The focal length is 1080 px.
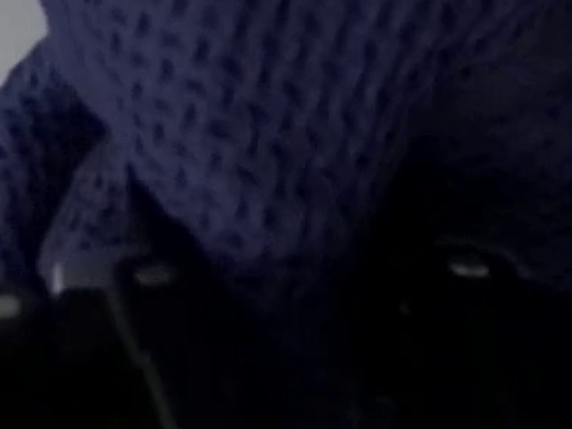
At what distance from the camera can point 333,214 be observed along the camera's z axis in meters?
0.132

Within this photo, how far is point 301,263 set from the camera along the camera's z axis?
0.132 metres

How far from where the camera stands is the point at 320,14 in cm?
12.8

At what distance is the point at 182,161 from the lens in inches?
5.07

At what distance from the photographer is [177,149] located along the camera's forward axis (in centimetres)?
12.9

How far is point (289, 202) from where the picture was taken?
13.0 cm

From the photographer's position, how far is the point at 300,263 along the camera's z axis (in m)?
0.132

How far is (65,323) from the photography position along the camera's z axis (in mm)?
119

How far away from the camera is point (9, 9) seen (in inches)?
7.19
